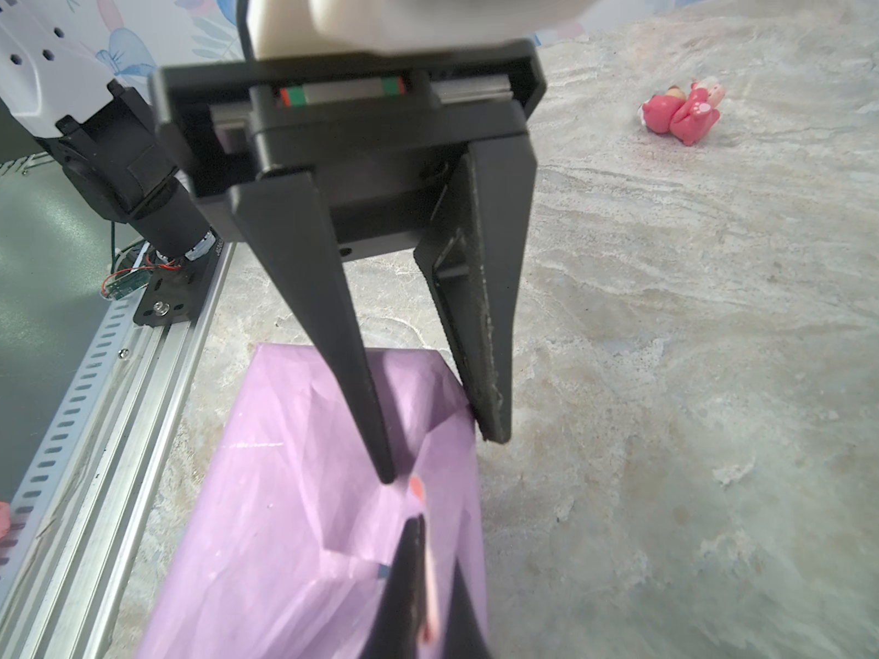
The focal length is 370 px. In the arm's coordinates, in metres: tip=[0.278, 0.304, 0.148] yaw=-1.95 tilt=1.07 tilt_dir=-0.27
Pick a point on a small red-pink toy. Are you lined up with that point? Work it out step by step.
Small red-pink toy: pixel (673, 113)
Going straight down, the gripper lands at: (465, 568)
Error right in the image ≈ 0.207 m
Error up in the image ≈ 0.317 m
Image right, in the arm's axes = (cos(yaw), sin(yaw)) = (cos(-1.95), sin(-1.95)) = (-0.370, -0.929)
Image up, in the arm's axes = (-sin(yaw), cos(yaw)) = (0.929, -0.370)
Move = error right · image right + error up · image up = 0.207 · (-0.370, -0.929) + 0.317 · (0.929, -0.370) = (0.218, -0.310) m
Target = tip + move = (0.278, 0.304) + (0.218, -0.310) = (0.496, -0.006) m
Distance to move = √(0.218² + (-0.310)²) = 0.379 m
Lined up (within 0.02 m)? 0.379 ≥ 0.02, so no
